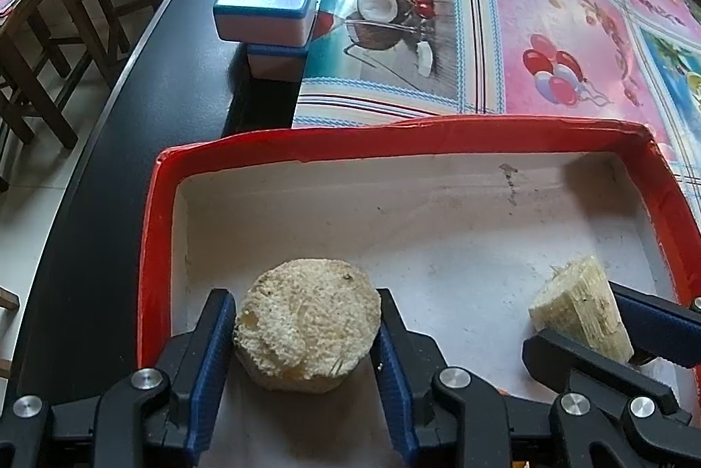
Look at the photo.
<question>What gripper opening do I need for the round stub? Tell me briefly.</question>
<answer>The round stub has a width of 0.036 m.</answer>
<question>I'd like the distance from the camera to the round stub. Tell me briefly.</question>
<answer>The round stub sits 0.098 m from the camera.</answer>
